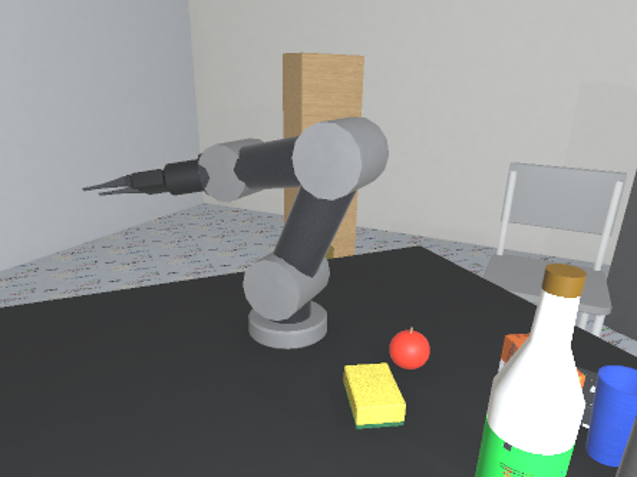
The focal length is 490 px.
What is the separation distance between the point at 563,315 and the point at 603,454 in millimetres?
326

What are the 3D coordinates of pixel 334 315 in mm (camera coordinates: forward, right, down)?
(943, 33, 154)

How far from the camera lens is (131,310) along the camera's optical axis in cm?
95.5

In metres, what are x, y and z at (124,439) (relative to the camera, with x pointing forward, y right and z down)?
(0.610, -0.248, 0.257)

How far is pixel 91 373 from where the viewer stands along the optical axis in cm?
74.9

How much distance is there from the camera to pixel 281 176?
2.681ft

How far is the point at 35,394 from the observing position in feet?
2.286

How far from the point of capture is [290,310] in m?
0.797

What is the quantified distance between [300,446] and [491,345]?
1.364 ft

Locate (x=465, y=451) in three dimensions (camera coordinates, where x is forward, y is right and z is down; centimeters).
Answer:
(59.1, 18.7, 27.2)

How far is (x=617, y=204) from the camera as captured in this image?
1.833m

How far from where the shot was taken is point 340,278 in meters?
1.122

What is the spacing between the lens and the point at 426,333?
88.3cm

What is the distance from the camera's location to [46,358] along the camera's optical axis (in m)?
0.786
